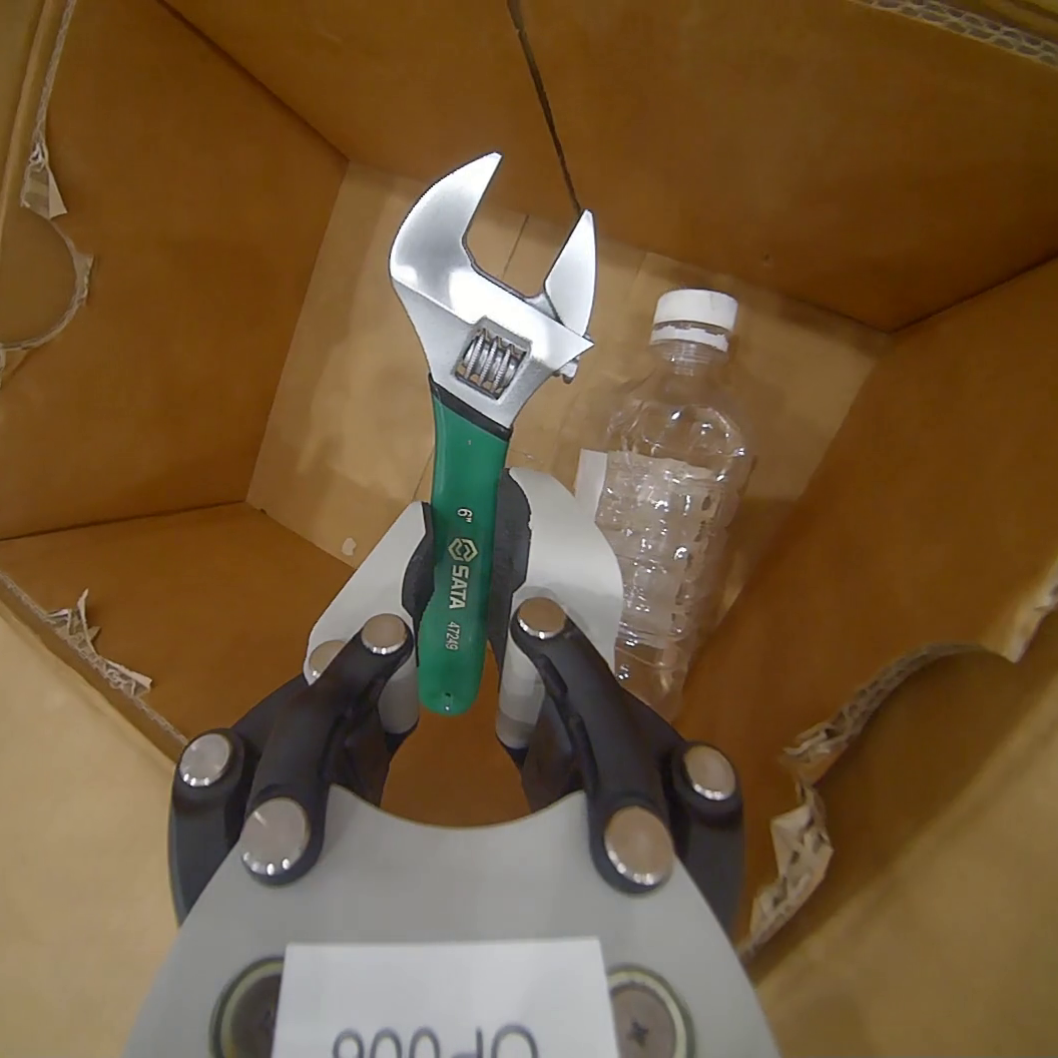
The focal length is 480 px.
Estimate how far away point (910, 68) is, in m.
0.077
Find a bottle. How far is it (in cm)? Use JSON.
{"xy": [680, 457], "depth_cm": 17.9}
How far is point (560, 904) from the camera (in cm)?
5.3
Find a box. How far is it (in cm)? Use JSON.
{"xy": [137, 365], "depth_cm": 22.8}
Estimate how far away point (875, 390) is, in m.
0.181
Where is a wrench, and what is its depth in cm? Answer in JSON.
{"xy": [493, 343], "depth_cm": 10.2}
